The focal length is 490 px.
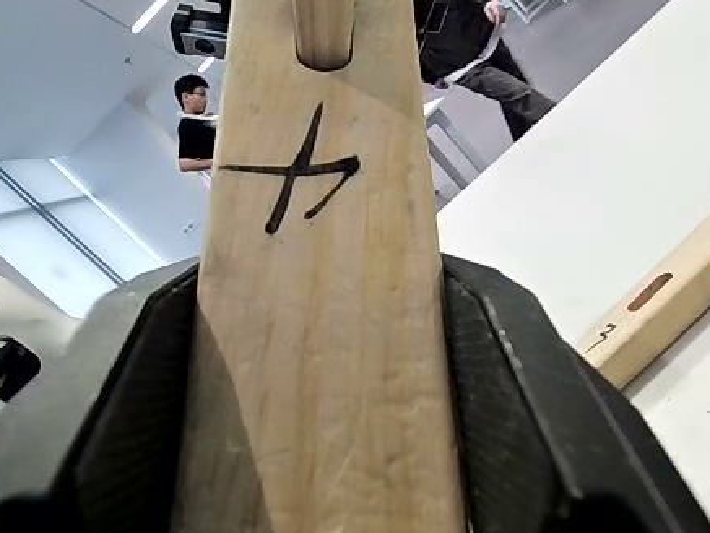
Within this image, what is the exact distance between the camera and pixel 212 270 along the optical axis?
8.4 cm

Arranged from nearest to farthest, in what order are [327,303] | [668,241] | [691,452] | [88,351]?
[88,351] < [327,303] < [691,452] < [668,241]

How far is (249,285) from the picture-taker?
3.27 inches

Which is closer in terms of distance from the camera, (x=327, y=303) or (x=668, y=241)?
(x=327, y=303)

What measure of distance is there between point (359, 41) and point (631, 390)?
26.4 cm

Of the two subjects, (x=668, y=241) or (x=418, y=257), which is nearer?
(x=418, y=257)

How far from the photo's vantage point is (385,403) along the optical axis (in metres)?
0.077

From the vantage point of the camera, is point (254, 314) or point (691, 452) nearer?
point (254, 314)

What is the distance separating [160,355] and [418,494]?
42mm

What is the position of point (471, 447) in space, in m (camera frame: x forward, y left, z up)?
(0.074, -0.016, -0.026)

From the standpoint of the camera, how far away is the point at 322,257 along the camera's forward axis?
0.282 ft

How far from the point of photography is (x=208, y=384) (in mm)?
76

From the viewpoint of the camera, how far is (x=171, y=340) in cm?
7.3

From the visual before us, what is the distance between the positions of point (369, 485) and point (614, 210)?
0.438 m

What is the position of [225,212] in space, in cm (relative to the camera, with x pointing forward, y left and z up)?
(8.9, 2.4, 1.0)

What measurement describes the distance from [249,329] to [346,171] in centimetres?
3.5

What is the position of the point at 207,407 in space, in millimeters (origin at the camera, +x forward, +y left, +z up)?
(75, 23, -21)

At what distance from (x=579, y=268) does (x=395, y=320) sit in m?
0.377

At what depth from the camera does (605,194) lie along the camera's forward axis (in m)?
0.474

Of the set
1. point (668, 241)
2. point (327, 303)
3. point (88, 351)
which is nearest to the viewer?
point (88, 351)

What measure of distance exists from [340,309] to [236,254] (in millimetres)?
21

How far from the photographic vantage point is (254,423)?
0.244 ft

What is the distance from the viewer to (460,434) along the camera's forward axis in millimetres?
78
